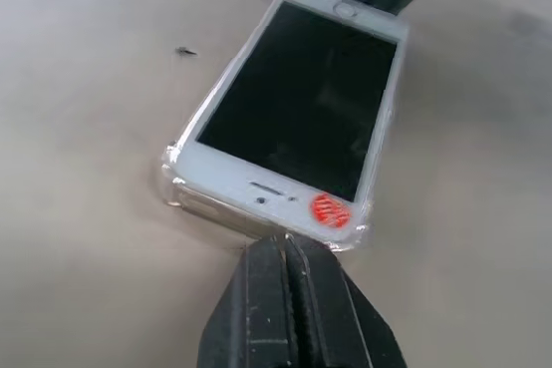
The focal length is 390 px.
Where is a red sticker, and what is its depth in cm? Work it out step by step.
Pixel: (329, 210)
Edge pixels: (312, 201), (347, 223)
Size in the image = sqrt((347 - 312)**2 + (223 - 201)**2) = 41 px
True size ~ 1.1 cm
Depth = focal length * true size / size in the image = 390 * 1.1 / 41 = 10.5 cm
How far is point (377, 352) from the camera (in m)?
0.060
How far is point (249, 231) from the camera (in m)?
0.109
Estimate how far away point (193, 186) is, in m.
0.105
